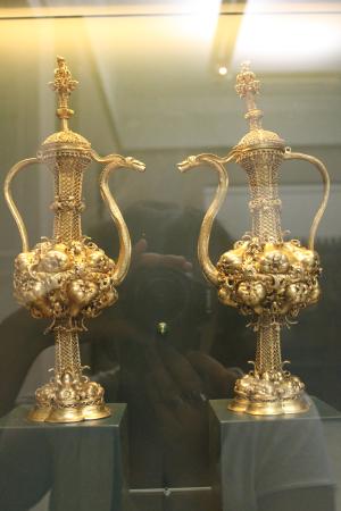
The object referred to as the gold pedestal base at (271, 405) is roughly 9.4 centimeters long.
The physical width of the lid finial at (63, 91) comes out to 2.7 centimeters.
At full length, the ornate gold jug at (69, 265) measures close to 41.2 centimeters.
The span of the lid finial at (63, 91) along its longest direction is 8.7 centimeters.
